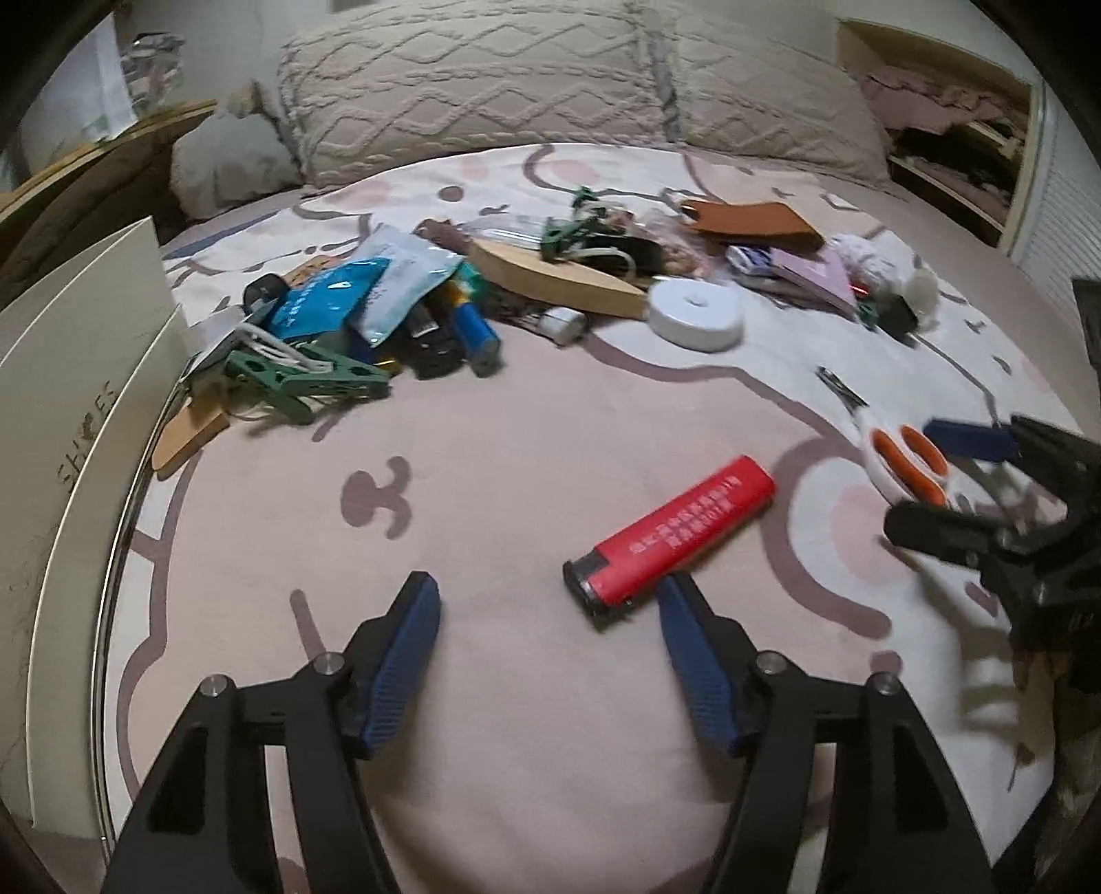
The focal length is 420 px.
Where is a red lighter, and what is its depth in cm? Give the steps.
Position in the image: (659, 541)
Opposite edges: (656, 510), (686, 560)
Size in the image = sqrt((686 - 656)^2 + (560 - 510)^2) = 58 px
True size: about 1.8 cm
Depth = focal length * true size / size in the image = 420 * 1.8 / 58 = 13.0 cm
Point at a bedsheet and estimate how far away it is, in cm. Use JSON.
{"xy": [548, 762], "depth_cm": 8.8}
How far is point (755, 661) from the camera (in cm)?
7.0
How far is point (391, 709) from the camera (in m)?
0.068
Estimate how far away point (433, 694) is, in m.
0.100
